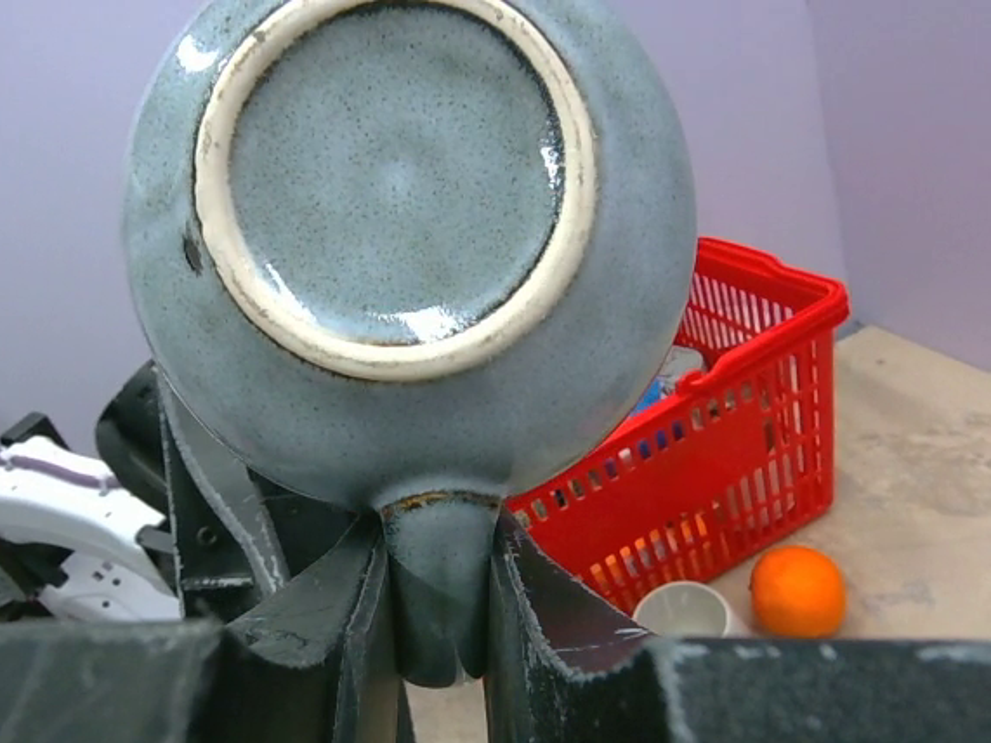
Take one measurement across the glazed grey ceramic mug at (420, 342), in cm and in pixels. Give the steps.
Physical span ≈ 7.8 cm
Edges: (150, 342), (670, 342)
Apparent span = 670 − 150 = 520 px
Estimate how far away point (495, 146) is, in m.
0.087
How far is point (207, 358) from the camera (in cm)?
9.4
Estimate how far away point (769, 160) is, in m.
0.781
